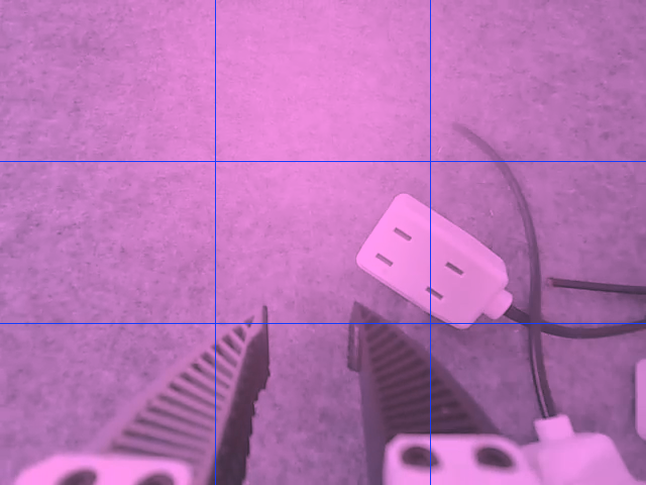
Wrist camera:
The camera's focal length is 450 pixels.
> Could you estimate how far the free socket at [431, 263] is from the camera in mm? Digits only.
165
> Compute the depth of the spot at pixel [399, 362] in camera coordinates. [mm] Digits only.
104
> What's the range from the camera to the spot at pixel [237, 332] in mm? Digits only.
112
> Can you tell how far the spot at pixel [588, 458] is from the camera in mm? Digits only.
151
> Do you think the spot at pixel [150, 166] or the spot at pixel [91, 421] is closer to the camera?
spot at pixel [91, 421]
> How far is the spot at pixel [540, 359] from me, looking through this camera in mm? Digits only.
175
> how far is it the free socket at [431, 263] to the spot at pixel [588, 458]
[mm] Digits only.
82
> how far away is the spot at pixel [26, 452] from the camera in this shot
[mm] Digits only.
156
